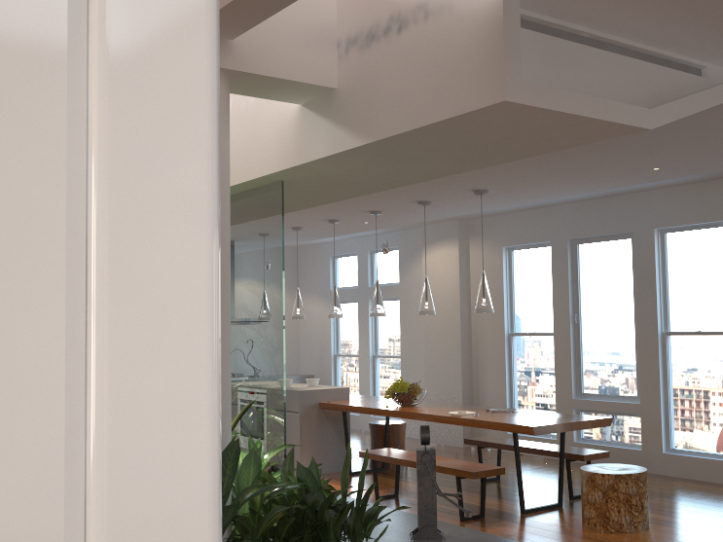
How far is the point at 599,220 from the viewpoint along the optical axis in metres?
8.75

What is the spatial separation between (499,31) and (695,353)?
5587 mm

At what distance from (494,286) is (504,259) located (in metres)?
0.34

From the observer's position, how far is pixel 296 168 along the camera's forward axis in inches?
177

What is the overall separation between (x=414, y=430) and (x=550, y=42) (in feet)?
26.7

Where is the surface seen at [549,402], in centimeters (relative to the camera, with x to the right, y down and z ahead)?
(204, 143, 934)

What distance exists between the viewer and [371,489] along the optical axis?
4.03m

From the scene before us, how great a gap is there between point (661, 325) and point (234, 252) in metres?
4.69

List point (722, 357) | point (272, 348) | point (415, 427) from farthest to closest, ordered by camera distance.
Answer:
point (415, 427), point (722, 357), point (272, 348)

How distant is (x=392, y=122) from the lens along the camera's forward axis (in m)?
3.76

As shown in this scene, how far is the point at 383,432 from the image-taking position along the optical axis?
8.78m

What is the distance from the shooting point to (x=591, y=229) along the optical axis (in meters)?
8.83

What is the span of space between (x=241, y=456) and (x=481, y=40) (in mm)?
2244

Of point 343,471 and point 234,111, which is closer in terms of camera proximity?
point 343,471

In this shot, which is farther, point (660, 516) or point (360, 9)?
point (660, 516)

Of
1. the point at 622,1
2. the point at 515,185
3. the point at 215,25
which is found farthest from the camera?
the point at 515,185

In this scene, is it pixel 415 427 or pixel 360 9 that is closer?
pixel 360 9

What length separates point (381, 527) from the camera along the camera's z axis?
4589mm

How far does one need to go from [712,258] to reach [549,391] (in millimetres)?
2402

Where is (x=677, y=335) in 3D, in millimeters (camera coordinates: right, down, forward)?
(2979, 605, 8055)

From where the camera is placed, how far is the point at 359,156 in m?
4.19

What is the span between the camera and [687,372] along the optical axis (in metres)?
7.96

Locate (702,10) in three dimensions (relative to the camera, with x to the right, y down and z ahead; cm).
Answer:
(139, -107, 349)
